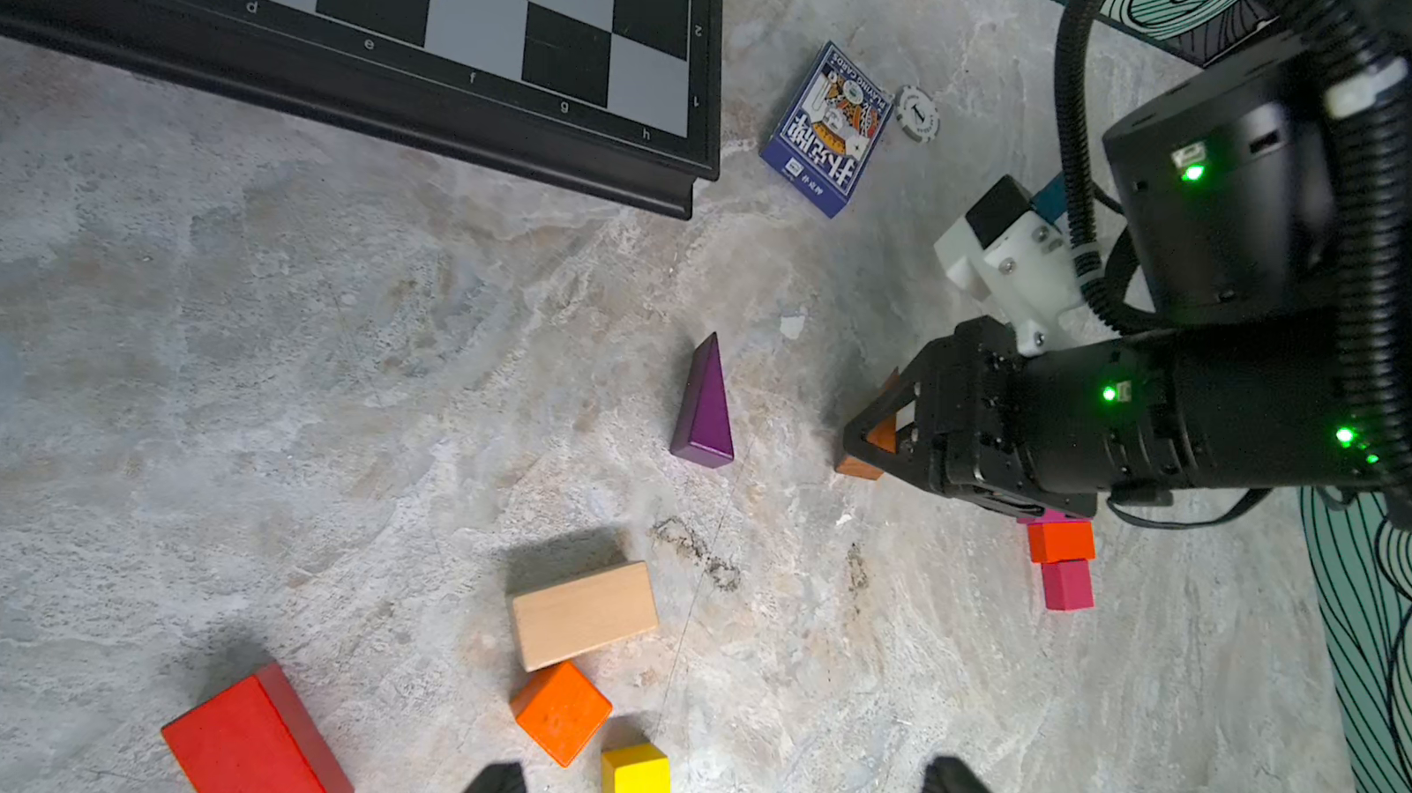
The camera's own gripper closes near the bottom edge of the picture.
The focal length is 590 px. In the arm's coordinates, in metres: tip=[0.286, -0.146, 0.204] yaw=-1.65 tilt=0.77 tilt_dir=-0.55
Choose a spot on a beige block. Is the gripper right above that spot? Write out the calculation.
Beige block: pixel (586, 612)
Where the gripper would land: (556, 661)
Offset right in the picture ~ 0.012 m
Offset up in the picture ~ 0.018 m
Picture right, in the arm's axes = (cos(yaw), sin(yaw)) = (cos(-1.65), sin(-1.65)) = (-0.079, -0.997)
Picture up, in the arm's axes = (-sin(yaw), cos(yaw)) = (0.997, -0.079)
Move = offset right * picture right + offset up * picture up = 0.012 * (-0.079, -0.997) + 0.018 * (0.997, -0.079) = (0.017, -0.013) m
New position = tip + move = (0.286, -0.146) + (0.017, -0.013) = (0.303, -0.159) m
Distance to move = sqrt(0.017**2 + (-0.013)**2) = 0.021 m
Lined up (within 0.02 m)? 0.021 >= 0.02, so no
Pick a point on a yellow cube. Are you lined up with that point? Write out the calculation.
Yellow cube: pixel (633, 771)
Where the gripper would land: (556, 661)
Offset right in the picture ~ 0.036 m
Offset up in the picture ~ -0.044 m
Picture right, in the arm's axes = (cos(yaw), sin(yaw)) = (cos(-1.65), sin(-1.65)) = (-0.079, -0.997)
Picture up, in the arm's axes = (-sin(yaw), cos(yaw)) = (0.997, -0.079)
Move = offset right * picture right + offset up * picture up = 0.036 * (-0.079, -0.997) + (-0.044) * (0.997, -0.079) = (-0.047, -0.032) m
New position = tip + move = (0.286, -0.146) + (-0.047, -0.032) = (0.239, -0.178) m
Distance to move = sqrt((-0.047)**2 + (-0.032)**2) = 0.057 m
Lined up (within 0.02 m)? 0.057 >= 0.02, so no
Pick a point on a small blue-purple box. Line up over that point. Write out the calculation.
Small blue-purple box: pixel (821, 143)
Where the gripper would land: (556, 661)
Offset right in the picture ~ 0.143 m
Offset up in the picture ~ 0.271 m
Picture right, in the arm's axes = (cos(yaw), sin(yaw)) = (cos(-1.65), sin(-1.65)) = (-0.079, -0.997)
Picture up, in the arm's axes = (-sin(yaw), cos(yaw)) = (0.997, -0.079)
Move = offset right * picture right + offset up * picture up = 0.143 * (-0.079, -0.997) + 0.271 * (0.997, -0.079) = (0.259, -0.164) m
New position = tip + move = (0.286, -0.146) + (0.259, -0.164) = (0.545, -0.310) m
Distance to move = sqrt(0.259**2 + (-0.164)**2) = 0.307 m
Lined up to begin with (within 0.02 m)? 0.307 >= 0.02, so no
